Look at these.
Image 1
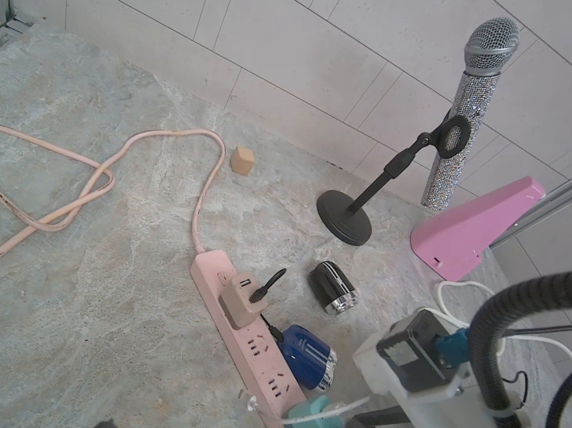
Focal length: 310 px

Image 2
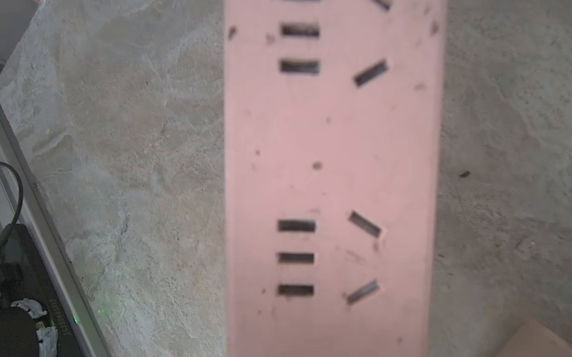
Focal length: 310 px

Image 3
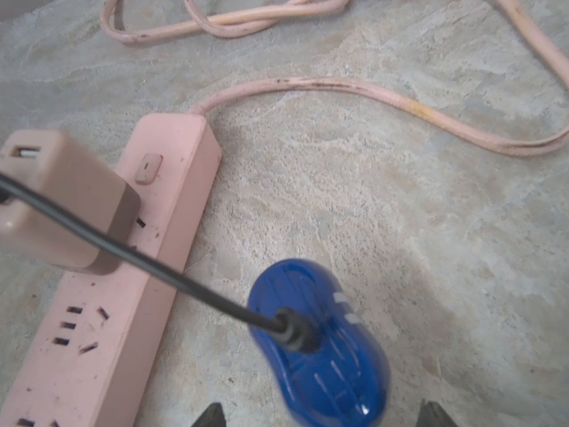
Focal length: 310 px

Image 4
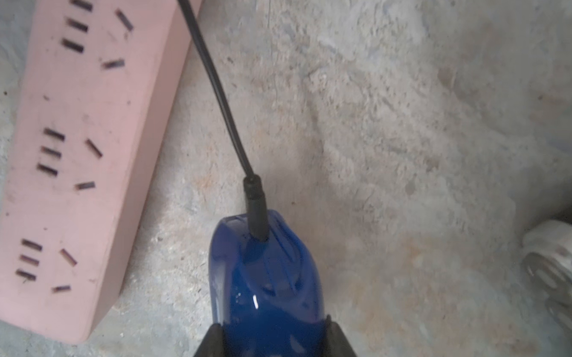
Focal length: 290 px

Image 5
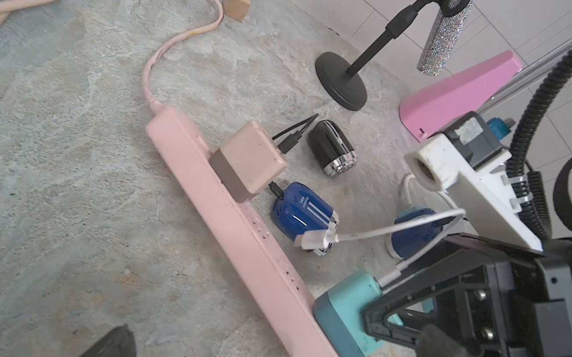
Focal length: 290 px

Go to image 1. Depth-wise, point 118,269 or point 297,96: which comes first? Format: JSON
{"answer": "point 118,269"}
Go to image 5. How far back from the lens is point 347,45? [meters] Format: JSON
{"answer_m": 0.640}
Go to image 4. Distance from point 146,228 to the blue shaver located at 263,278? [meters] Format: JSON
{"answer_m": 0.077}
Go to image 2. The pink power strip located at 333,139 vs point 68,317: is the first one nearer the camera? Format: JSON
{"answer": true}
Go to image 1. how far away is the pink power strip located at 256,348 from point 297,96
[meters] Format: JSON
{"answer_m": 0.495}
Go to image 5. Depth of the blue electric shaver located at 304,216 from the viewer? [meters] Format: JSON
{"answer_m": 0.291}
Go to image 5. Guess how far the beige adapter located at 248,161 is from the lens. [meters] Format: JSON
{"answer_m": 0.216}
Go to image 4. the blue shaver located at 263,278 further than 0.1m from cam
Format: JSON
{"answer": false}
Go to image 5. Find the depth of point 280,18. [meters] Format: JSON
{"answer_m": 0.491}
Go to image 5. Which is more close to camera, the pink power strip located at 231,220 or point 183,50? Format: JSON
{"answer": "pink power strip located at 231,220"}
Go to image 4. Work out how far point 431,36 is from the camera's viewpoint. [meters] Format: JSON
{"answer_m": 0.123}
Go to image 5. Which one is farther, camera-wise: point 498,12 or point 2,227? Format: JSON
{"answer": "point 498,12"}
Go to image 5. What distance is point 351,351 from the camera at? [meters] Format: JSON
{"answer_m": 0.207}
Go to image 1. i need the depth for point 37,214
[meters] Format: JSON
{"answer_m": 0.277}
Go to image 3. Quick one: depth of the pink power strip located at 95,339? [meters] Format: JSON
{"answer_m": 0.137}
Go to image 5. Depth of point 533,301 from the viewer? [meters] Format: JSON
{"answer_m": 0.179}
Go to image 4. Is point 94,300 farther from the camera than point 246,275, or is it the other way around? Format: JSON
{"answer": "point 94,300"}
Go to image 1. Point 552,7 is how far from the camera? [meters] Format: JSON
{"answer_m": 0.639}
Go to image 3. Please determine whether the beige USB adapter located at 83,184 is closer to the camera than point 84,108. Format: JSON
{"answer": true}
